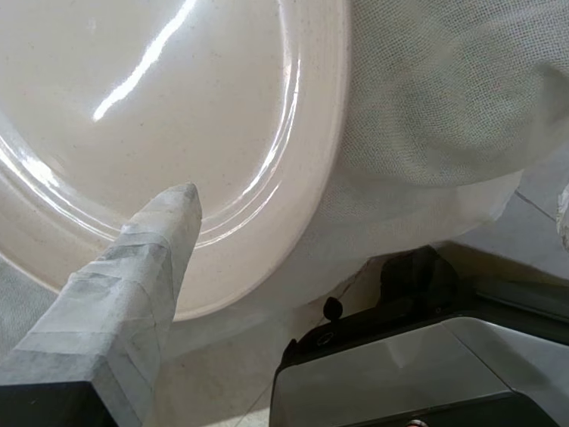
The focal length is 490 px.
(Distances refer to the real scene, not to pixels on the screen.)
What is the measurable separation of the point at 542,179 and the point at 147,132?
53.4cm

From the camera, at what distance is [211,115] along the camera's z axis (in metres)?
0.17

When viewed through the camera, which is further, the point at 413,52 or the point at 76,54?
the point at 76,54

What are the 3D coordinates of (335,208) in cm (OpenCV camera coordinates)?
(1.9, -0.2, 18.0)

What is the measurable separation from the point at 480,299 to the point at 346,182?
1.029ft

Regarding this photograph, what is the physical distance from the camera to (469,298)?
425mm

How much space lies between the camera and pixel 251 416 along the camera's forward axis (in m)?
0.99

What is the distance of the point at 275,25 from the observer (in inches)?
5.60

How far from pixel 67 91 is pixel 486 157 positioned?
14.9 cm

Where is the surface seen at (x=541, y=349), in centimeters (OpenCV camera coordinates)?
(22.1, 11.7, 39.0)

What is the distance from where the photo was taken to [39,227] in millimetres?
204

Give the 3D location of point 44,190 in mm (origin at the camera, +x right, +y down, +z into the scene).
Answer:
(-92, -9, 203)

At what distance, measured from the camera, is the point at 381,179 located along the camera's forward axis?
6.54 inches

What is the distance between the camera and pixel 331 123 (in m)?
0.14

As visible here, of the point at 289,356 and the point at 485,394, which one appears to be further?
the point at 289,356

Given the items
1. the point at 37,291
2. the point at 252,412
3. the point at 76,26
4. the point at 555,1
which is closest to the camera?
the point at 555,1

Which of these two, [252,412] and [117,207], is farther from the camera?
[252,412]

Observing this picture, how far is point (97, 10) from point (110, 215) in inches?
2.89

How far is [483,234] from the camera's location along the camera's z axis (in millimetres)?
627

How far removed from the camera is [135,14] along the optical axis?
164 mm

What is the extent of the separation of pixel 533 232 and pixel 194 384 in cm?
75.0

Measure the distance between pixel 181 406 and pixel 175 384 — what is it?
61 mm

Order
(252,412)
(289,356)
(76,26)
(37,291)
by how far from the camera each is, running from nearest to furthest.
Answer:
(76,26) < (37,291) < (289,356) < (252,412)
